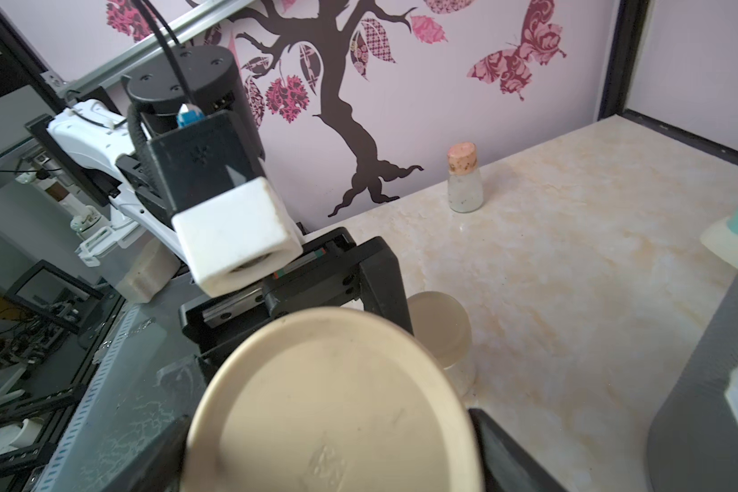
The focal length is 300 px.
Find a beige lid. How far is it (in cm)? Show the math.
Pixel: (332, 445)
Endpoints: (192, 422), (470, 422)
Size in pixels = 470 - 192 = 278 px
Real size ≈ 7.5 cm
Depth = focal length * real size / size in pixels = 300 * 7.5 / 278 = 8.1 cm
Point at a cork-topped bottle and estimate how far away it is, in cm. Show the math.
Pixel: (464, 182)
Endpoints: (465, 142), (465, 212)
Size in pixels = 212 - 142 = 70 px
Real size ≈ 12.2 cm
Depth = focal length * real size / size in pixels = 300 * 12.2 / 70 = 52.3 cm
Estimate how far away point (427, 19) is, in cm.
54.6
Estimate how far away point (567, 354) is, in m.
0.37
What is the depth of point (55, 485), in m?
0.51
